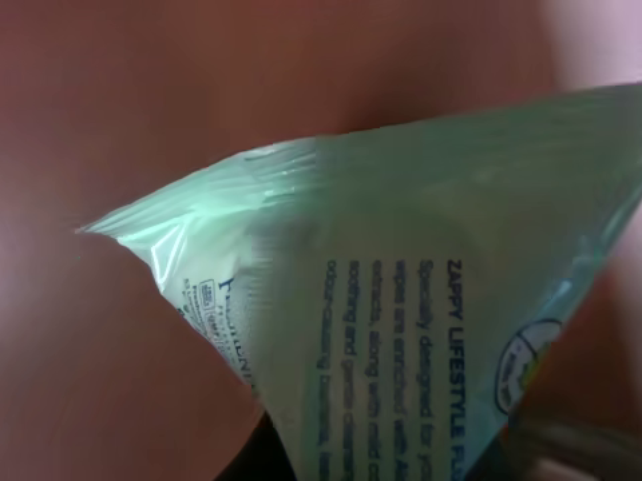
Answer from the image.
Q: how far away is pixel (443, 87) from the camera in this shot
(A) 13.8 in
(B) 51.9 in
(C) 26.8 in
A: A
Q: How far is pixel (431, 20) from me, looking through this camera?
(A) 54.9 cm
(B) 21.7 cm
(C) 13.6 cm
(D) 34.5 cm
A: D
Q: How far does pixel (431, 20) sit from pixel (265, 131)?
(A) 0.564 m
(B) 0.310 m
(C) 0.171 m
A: C
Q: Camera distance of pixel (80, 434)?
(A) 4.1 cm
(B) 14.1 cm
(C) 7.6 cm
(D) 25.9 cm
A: D
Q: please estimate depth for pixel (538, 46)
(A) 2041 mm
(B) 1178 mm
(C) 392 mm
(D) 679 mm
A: C
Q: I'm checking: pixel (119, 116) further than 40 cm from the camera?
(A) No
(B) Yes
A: A
